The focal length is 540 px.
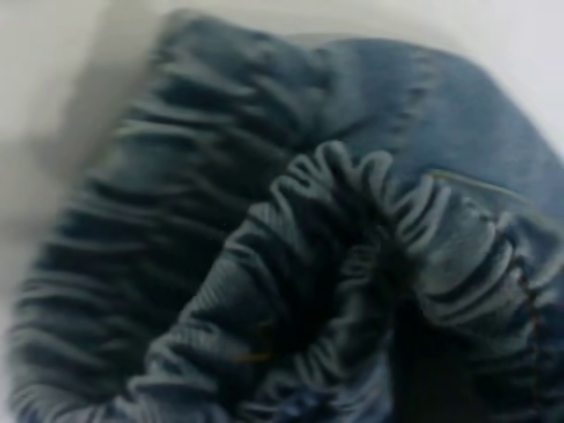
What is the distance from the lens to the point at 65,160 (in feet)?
0.615

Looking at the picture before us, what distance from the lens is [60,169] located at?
0.611 ft

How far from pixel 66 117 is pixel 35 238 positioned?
4.3cm

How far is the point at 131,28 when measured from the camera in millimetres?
199

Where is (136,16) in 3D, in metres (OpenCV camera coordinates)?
(-0.056, -0.074, 0.200)

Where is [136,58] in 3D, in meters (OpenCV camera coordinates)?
(-0.056, -0.059, 0.201)

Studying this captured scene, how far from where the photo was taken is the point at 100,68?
0.195 meters

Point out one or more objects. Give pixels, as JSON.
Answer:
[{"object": "ruffled waistband", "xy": [335, 229]}]

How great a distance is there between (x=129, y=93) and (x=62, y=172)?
3.8cm

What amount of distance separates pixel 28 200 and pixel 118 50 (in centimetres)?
6.2

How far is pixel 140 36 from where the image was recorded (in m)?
0.202

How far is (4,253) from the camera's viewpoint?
18.0 cm

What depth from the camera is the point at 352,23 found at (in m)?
0.271

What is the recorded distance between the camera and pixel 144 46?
20.2cm
